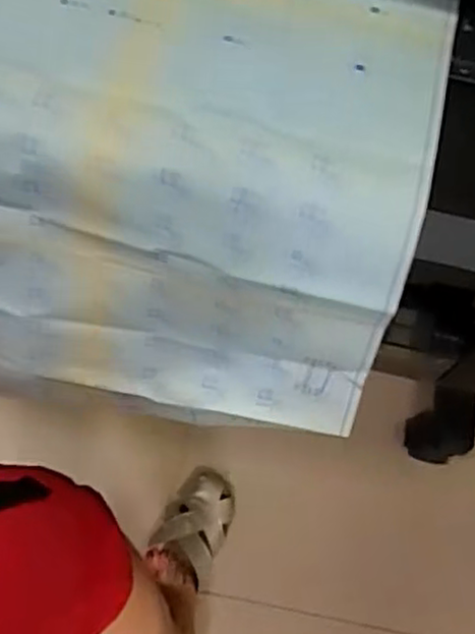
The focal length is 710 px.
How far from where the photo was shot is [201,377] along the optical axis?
731 mm

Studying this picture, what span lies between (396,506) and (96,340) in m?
0.81

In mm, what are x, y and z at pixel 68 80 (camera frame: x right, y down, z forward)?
(-144, -203, 607)

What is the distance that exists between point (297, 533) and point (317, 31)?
0.97m

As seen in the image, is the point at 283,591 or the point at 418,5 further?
the point at 283,591

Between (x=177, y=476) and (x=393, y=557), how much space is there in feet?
1.36

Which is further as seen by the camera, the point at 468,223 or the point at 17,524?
the point at 17,524

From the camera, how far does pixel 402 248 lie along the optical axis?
573 millimetres

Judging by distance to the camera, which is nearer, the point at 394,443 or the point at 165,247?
the point at 165,247

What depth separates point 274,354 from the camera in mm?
698

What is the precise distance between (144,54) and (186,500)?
897mm

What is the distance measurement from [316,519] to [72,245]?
2.835 feet

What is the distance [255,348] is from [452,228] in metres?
0.23

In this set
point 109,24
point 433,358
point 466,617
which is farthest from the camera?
point 466,617

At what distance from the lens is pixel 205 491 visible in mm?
1320

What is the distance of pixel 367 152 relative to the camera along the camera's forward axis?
0.57m

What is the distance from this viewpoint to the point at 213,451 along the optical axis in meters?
1.36

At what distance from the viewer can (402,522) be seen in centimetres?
130.9

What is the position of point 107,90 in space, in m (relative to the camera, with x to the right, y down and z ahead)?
(-0.110, -0.194, 0.602)

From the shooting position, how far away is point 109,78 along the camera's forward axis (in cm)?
60.6

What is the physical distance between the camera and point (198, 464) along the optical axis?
1.35 metres

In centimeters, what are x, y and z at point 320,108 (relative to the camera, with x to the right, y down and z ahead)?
(7.1, -17.6, 58.3)

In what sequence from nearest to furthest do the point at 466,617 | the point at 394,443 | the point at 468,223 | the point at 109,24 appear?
1. the point at 468,223
2. the point at 109,24
3. the point at 466,617
4. the point at 394,443
